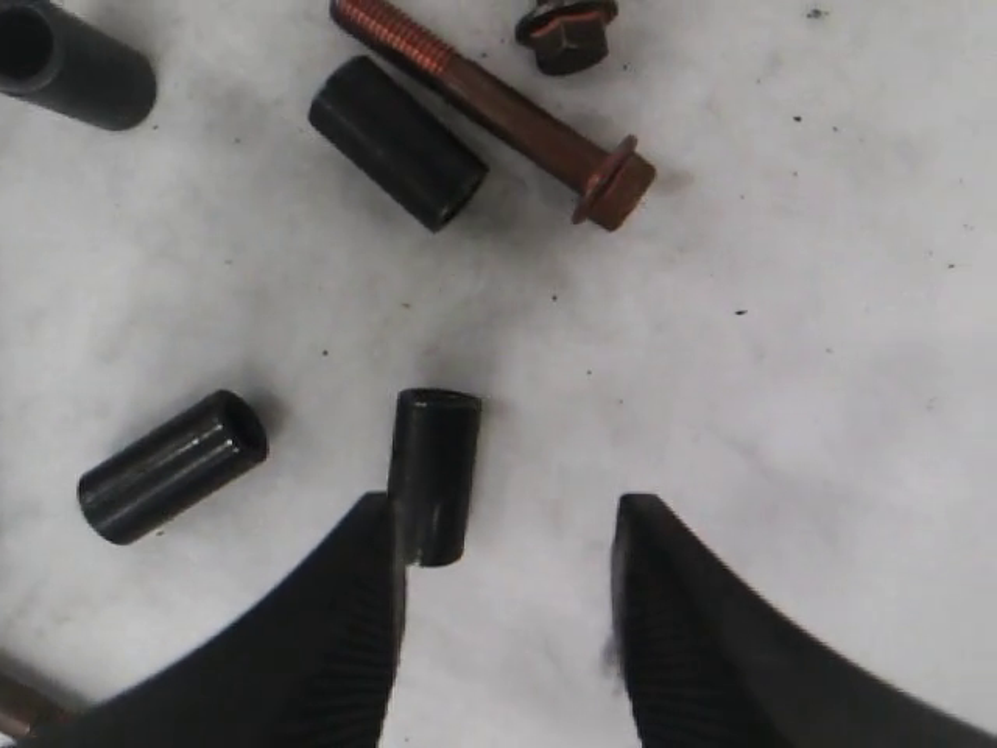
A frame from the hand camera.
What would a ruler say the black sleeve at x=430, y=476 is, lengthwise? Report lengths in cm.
3.6 cm end to end.

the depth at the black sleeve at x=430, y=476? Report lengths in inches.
Estimated at 6.1 in.

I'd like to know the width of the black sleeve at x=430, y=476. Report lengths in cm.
1.7 cm or so.

